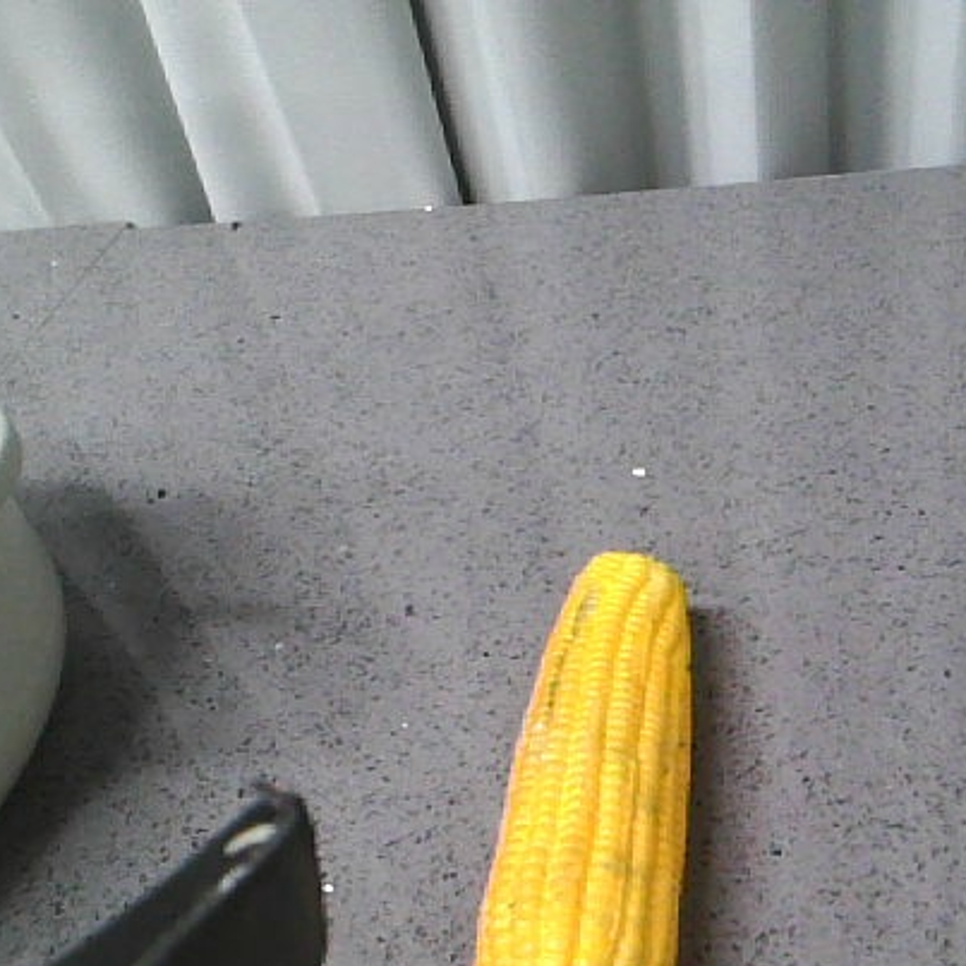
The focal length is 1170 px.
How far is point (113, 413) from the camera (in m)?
0.558
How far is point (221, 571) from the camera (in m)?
0.464
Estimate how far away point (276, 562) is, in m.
0.464
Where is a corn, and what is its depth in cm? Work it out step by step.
Pixel: (595, 804)
Edges: (507, 792), (688, 813)
Span in the image = √((688 − 507)² + (813 − 792)²) = 182 px
Physical span ≈ 4.9 cm
Depth = focal length × physical span ÷ span in the image = 1170 × 4.9 ÷ 182 = 31.5 cm
